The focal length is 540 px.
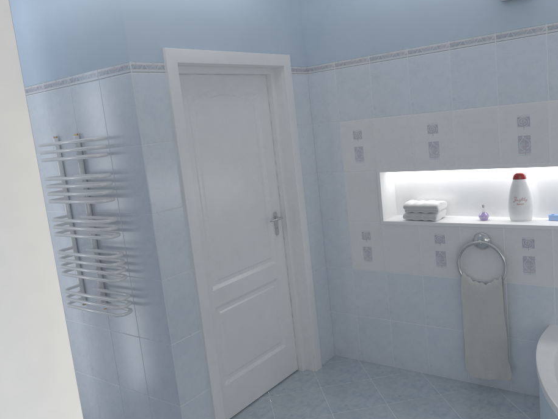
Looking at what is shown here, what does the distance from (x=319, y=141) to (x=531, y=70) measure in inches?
54.7

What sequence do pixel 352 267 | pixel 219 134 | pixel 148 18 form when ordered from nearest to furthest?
pixel 148 18
pixel 219 134
pixel 352 267

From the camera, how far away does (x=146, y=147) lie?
8.49ft

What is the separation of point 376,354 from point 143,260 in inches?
71.7

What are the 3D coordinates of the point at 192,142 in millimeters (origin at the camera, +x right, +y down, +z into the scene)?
(-473, -367, 2965)

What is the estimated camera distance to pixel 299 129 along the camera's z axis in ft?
11.7

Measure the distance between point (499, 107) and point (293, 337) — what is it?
197 cm

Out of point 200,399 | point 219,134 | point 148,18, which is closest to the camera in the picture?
point 148,18

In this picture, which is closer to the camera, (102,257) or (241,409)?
(102,257)

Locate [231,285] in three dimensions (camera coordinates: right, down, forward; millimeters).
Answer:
(-279, 453, 3227)

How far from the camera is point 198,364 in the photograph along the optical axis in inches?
113

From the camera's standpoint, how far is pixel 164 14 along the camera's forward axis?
267cm

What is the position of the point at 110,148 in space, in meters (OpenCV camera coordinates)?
(-0.84, -0.30, 2.72)

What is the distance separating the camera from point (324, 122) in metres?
3.61

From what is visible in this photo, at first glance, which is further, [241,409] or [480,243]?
[241,409]

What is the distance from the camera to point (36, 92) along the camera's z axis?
304 centimetres

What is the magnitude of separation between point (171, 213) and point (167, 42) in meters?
0.84

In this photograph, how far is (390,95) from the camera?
329 centimetres

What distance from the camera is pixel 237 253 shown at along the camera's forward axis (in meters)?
3.27

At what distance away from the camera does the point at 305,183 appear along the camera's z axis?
3.61 m

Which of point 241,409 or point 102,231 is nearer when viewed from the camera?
point 102,231

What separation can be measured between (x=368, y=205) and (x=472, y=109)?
894 mm

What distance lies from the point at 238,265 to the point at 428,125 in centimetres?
141
